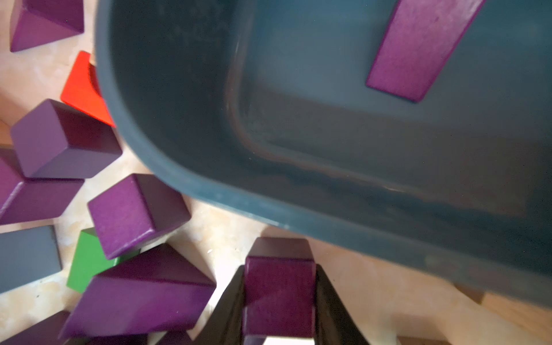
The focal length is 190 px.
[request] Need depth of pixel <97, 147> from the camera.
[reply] Roughly 11.2 centimeters.
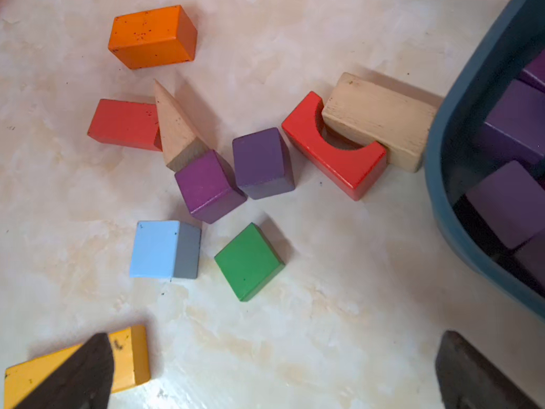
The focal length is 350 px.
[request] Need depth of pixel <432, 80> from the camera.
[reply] Roughly 22.0 centimeters.
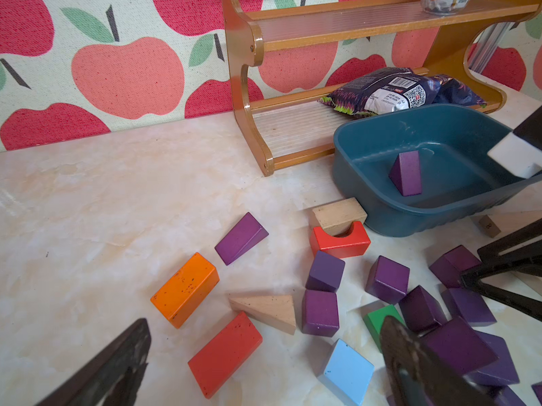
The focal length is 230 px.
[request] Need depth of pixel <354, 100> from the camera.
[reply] Roughly 41.5 centimeters.
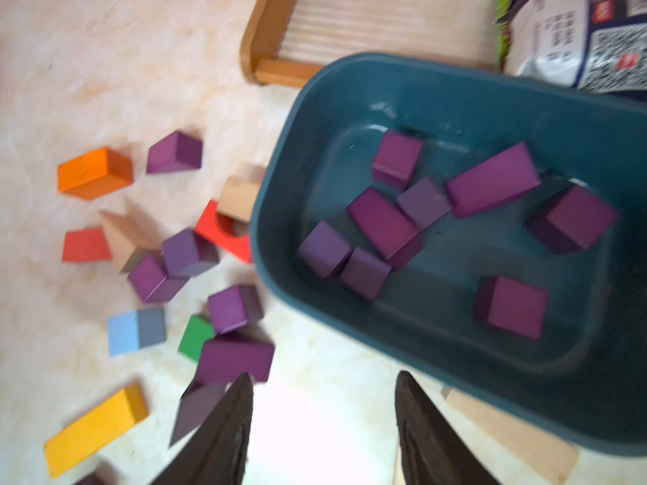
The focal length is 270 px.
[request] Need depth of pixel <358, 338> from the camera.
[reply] Roughly 15.6 centimeters.
